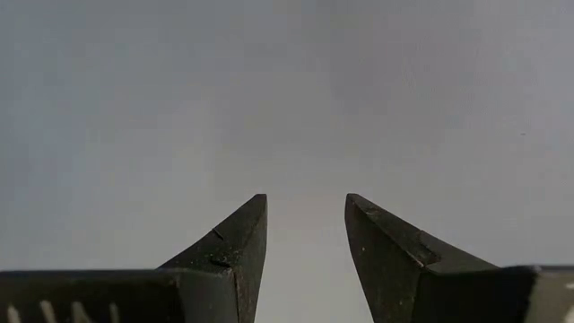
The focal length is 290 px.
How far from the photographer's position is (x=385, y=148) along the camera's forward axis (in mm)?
161

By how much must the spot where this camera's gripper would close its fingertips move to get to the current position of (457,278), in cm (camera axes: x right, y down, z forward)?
(2.0, 0.2, -5.7)

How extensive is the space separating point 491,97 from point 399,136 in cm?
4.8

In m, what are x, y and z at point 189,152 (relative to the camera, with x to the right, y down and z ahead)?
(-0.059, -0.006, 0.178)

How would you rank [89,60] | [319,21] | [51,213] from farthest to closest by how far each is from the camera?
1. [51,213]
2. [89,60]
3. [319,21]

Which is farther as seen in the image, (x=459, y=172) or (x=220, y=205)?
(x=220, y=205)

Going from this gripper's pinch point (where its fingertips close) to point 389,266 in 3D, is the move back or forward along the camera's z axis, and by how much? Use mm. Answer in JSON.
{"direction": "back", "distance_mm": 35}

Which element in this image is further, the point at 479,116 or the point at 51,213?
the point at 51,213

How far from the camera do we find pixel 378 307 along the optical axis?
8.1 centimetres

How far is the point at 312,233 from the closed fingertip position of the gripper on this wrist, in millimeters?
77

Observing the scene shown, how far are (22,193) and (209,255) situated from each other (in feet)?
0.726

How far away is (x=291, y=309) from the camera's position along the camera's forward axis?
0.655 feet

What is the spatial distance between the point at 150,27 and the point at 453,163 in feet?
0.601

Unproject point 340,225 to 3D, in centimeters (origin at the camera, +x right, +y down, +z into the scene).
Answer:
(3.3, 3.8, 17.8)

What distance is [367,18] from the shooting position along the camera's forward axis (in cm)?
14.5

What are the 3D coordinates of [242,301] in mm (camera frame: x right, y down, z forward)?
(-10, 31, 64)

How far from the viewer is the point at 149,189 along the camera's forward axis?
0.621 feet

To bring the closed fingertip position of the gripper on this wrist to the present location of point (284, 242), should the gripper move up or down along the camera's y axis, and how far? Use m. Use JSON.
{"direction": "down", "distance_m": 0.033}

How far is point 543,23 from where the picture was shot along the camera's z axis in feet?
0.445

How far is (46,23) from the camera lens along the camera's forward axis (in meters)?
0.168

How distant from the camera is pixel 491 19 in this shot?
0.138 meters

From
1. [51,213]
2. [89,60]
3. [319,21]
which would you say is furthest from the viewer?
[51,213]

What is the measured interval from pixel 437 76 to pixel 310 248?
0.122 m

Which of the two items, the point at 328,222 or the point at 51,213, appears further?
the point at 51,213

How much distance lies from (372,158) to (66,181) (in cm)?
20.1

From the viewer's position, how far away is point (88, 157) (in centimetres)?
18.9

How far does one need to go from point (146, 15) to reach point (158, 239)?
140 millimetres
